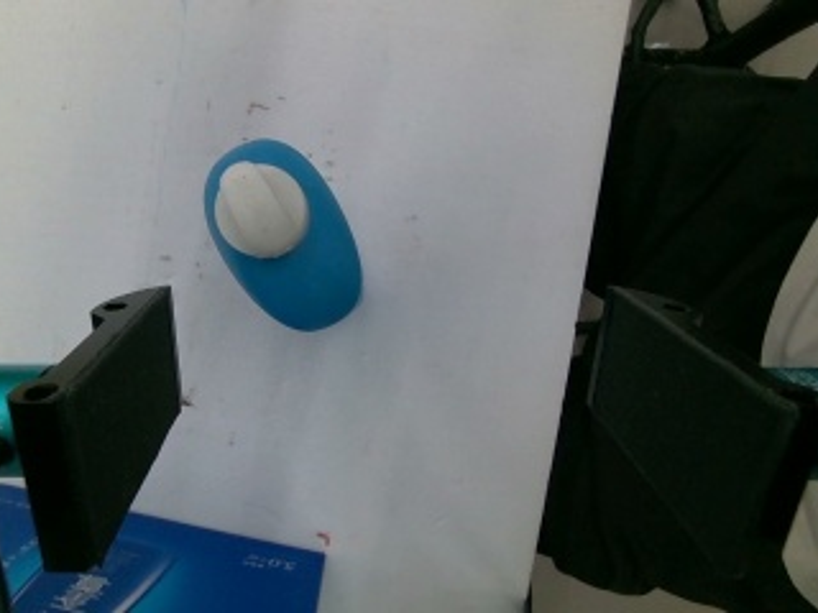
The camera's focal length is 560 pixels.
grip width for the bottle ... 49 millimetres.
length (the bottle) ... 81 millimetres.
